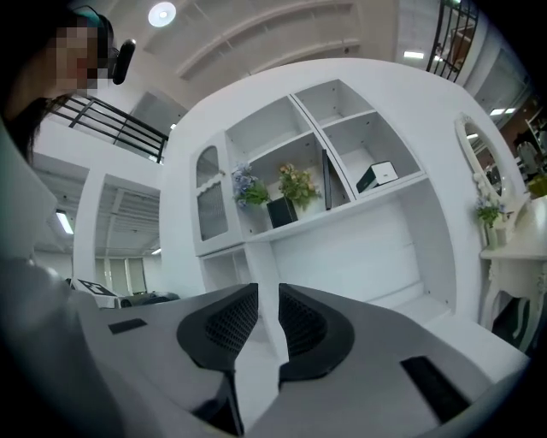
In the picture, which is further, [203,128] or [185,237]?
[203,128]

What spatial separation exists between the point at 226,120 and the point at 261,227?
3.918 feet

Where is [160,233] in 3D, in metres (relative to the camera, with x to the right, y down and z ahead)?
(-1.381, 0.183, 1.299)

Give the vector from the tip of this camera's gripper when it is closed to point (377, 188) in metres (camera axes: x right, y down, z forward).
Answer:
(0.336, -0.149, 0.227)

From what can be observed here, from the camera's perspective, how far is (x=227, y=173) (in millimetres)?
557

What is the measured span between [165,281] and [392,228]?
201.5 centimetres

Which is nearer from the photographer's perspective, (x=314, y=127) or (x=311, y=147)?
(x=314, y=127)

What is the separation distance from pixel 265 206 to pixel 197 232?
0.390 metres

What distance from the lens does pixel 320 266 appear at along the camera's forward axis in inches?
22.97

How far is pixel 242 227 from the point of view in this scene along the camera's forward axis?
0.496 meters

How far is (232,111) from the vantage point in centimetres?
107.4

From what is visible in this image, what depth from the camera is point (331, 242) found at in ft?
1.901

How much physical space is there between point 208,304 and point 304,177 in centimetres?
59.6

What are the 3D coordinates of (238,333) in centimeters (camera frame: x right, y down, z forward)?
(-2.5, 8.7, 7.8)

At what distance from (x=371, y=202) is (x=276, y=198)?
46.2 centimetres

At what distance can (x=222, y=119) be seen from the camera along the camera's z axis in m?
1.104

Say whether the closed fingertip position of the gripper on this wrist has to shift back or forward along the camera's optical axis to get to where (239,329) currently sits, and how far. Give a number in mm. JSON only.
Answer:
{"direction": "back", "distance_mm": 27}

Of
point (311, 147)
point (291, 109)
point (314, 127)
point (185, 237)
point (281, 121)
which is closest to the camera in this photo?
point (314, 127)

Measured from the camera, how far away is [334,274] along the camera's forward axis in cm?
55.2

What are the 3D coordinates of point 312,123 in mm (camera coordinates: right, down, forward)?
(165, -391, 446)

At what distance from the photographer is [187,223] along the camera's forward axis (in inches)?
41.32

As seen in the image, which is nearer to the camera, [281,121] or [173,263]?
[281,121]

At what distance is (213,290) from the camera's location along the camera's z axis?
552 mm

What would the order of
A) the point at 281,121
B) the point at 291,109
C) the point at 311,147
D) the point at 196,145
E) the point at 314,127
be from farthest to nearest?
the point at 196,145 → the point at 281,121 → the point at 291,109 → the point at 311,147 → the point at 314,127

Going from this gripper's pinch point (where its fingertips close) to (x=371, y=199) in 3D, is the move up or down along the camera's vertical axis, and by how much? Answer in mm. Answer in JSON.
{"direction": "up", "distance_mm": 113}

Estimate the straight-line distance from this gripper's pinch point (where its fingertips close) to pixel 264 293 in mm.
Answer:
432

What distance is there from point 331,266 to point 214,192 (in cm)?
65.5
